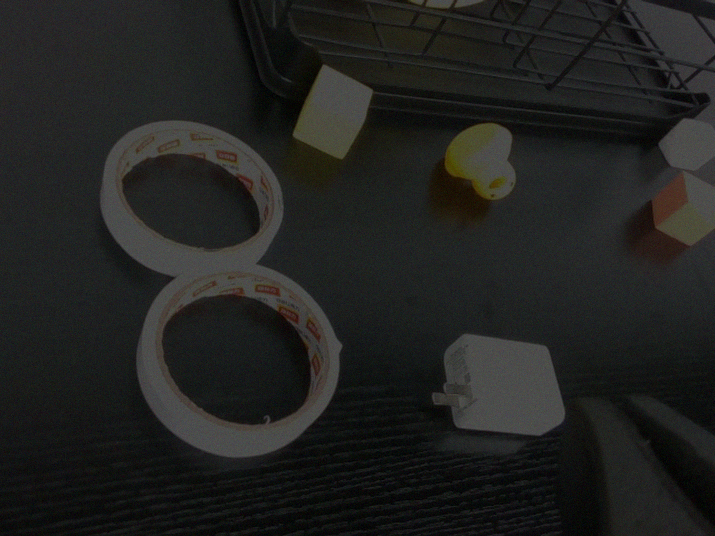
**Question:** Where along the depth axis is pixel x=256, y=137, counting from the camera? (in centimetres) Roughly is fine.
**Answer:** approximately 44 centimetres

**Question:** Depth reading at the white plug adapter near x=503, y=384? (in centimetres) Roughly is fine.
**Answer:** approximately 36 centimetres

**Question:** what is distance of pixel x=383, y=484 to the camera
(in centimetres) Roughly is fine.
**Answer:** approximately 34 centimetres

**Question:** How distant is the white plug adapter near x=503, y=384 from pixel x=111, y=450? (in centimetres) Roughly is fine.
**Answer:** approximately 20 centimetres

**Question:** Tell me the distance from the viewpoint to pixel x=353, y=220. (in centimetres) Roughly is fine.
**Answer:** approximately 43 centimetres

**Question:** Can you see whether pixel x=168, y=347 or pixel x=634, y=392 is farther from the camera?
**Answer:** pixel x=634, y=392

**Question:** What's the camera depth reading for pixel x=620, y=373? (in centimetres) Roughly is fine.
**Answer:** approximately 45 centimetres

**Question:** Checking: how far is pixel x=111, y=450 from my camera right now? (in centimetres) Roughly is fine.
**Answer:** approximately 30 centimetres

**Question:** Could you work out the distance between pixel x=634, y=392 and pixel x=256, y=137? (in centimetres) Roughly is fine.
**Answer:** approximately 30 centimetres

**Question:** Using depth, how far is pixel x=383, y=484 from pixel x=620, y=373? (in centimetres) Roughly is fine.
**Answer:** approximately 20 centimetres

